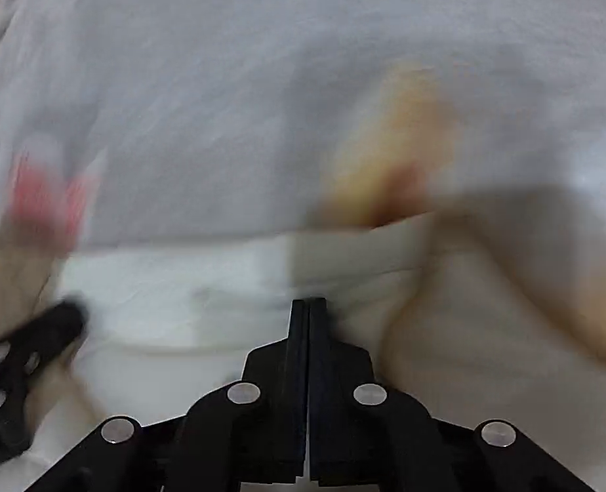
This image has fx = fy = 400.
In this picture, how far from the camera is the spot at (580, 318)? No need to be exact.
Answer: about 9cm
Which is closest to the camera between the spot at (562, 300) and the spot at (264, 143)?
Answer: the spot at (562, 300)
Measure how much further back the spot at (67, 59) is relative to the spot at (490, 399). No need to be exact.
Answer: about 10cm
